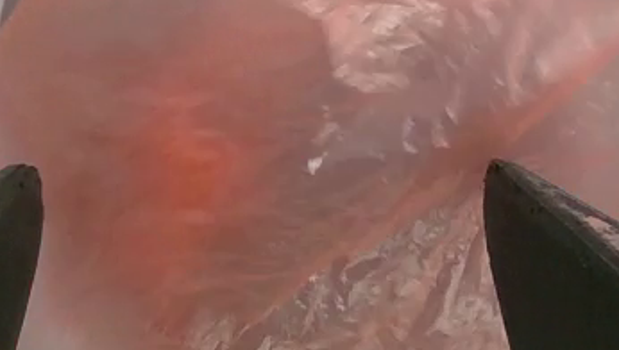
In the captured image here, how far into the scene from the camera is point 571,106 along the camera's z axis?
0.151m

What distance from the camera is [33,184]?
14.2 cm

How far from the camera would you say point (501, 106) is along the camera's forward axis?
0.148 metres

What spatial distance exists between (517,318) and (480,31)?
0.052 meters

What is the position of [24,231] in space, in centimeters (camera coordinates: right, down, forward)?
(-5.1, 1.0, 13.8)

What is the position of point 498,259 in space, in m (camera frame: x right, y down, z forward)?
(0.034, 0.015, 0.144)

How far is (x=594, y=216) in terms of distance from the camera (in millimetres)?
116

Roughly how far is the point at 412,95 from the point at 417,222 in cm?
2.7

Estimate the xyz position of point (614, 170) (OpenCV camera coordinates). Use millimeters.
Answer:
(60, -1, 155)

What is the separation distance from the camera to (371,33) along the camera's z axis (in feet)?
0.476

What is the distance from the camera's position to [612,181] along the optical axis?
0.156m

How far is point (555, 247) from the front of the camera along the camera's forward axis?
0.116 m

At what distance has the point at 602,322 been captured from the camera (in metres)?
0.101

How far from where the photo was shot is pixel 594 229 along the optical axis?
0.111 m

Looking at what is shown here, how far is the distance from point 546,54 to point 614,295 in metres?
0.063

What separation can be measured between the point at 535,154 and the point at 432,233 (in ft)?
0.085
